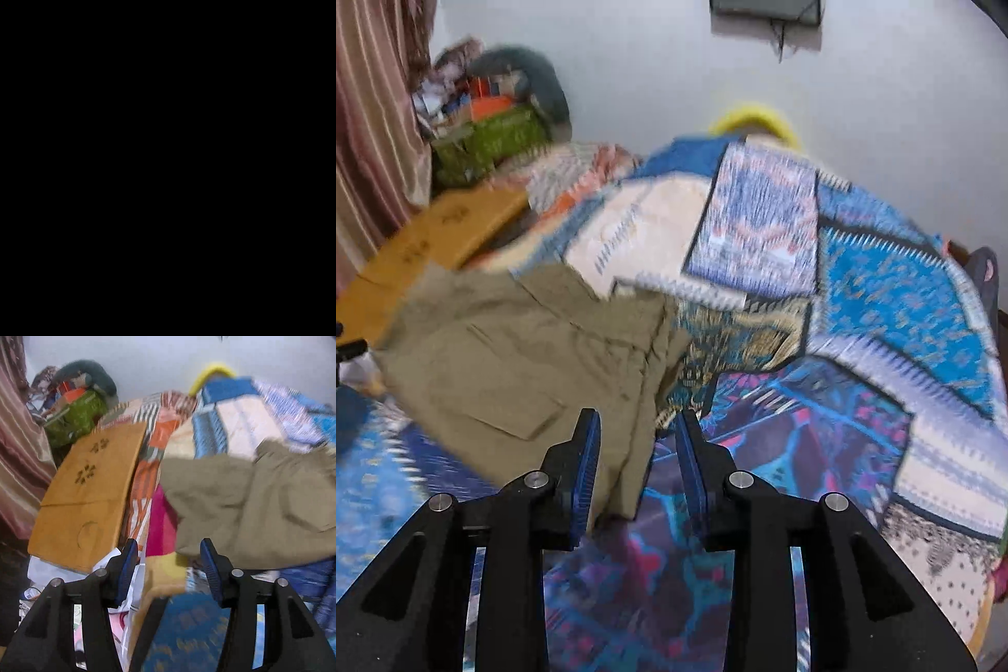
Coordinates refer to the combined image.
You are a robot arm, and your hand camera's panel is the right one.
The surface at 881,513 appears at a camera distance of 16 centimeters.
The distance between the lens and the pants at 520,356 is 20 centimeters.
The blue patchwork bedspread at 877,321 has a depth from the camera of 26 centimeters.
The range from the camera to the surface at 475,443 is 16 centimeters.
